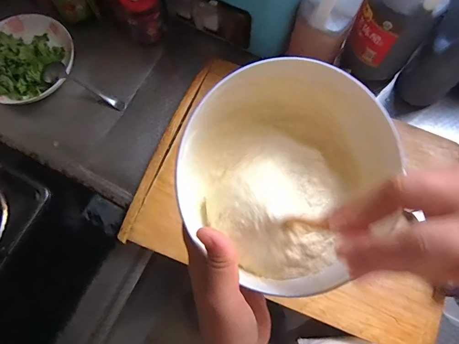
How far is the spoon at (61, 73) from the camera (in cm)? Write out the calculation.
Opposite edges: (43, 72), (125, 104)
Physical span across the line of sight: about 16.2 cm
Span in pixels = sqrt((125 - 43)^2 + (104 - 72)^2) = 88 px
Focal length: about 330 px
Depth = focal length * physical span / span in pixels = 330 * 16.2 / 88 = 60.8 cm
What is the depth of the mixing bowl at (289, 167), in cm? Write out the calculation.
Opposite edges: (289, 56), (289, 296)
Physical span across the line of sight: about 18.9 cm
Span in pixels = 296 - 56 = 240 px
Depth = focal length * physical span / span in pixels = 330 * 18.9 / 240 = 26.0 cm
